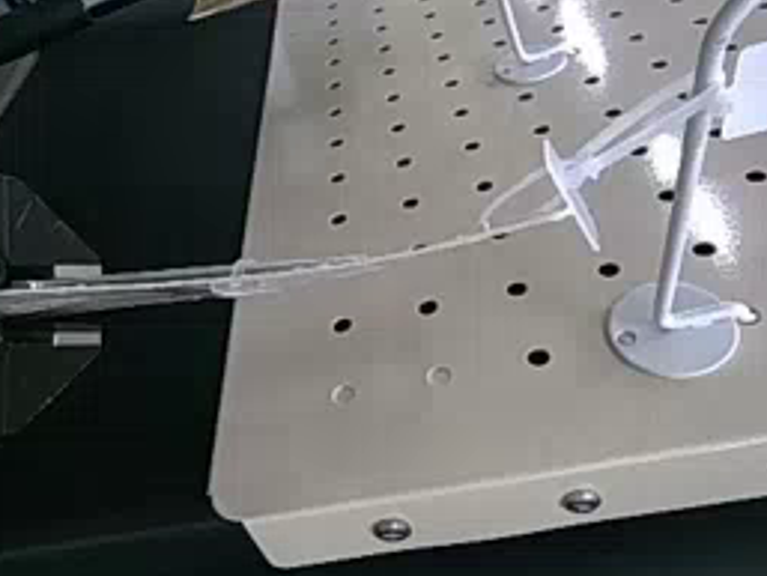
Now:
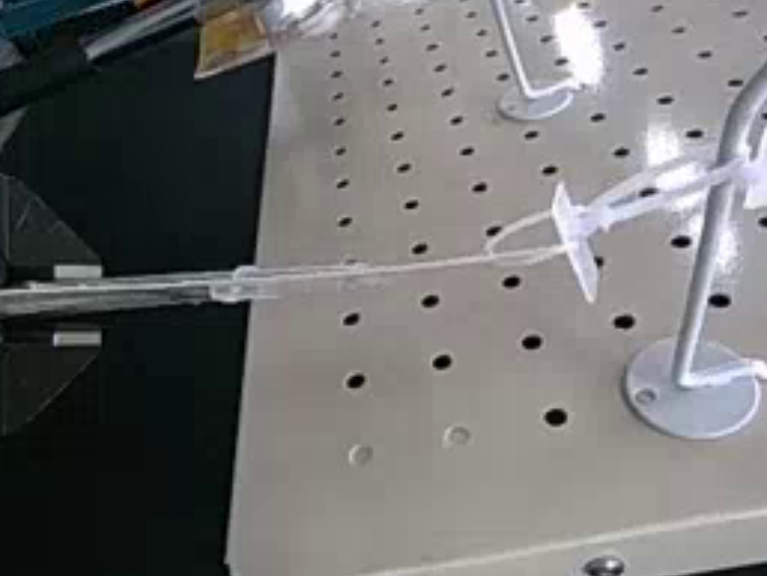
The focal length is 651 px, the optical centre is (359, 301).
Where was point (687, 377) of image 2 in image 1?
[668, 318]
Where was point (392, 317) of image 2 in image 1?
[380, 267]
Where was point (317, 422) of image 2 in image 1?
[303, 364]
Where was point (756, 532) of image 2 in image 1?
[730, 467]
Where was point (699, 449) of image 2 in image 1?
[677, 387]
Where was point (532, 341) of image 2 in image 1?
[518, 288]
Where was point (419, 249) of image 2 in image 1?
[409, 203]
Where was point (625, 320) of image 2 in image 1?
[610, 268]
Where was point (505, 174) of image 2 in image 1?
[498, 134]
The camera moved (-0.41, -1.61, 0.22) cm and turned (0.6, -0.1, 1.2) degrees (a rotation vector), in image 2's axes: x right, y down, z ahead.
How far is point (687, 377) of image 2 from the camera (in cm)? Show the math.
Same point in image 1: (668, 318)
Lens distortion: small
With the camera's turn undone = (668, 318) rotated by (-0.6, 0.1, -1.2) degrees = (670, 318)
Parallax in y = 318 - 377 = -59 px
Pixels from centre = 318 - 301 = 17 px
Depth = (focal length * move down - pixels from centre * move ahead) / parallax = (651 * (-1.61) - 17 * 0.22) / (-59) = (-1048.11 - 3.74) / (-59) = -1051.85 / (-59) = 17.8 cm
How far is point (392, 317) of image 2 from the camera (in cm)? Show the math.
Same point in image 1: (380, 267)
Lens distortion: small
With the camera's turn undone = (380, 267) rotated by (-0.6, 0.1, -1.2) degrees = (380, 273)
Parallax in y = 273 - 317 = -44 px
Pixels from centre = 273 - 301 = -28 px
Depth = (focal length * move down - pixels from centre * move ahead) / parallax = (651 * (-1.61) - (-28) * 0.22) / (-44) = (-1048.11 - (-6.16)) / (-44) = -1041.95 / (-44) = 23.7 cm
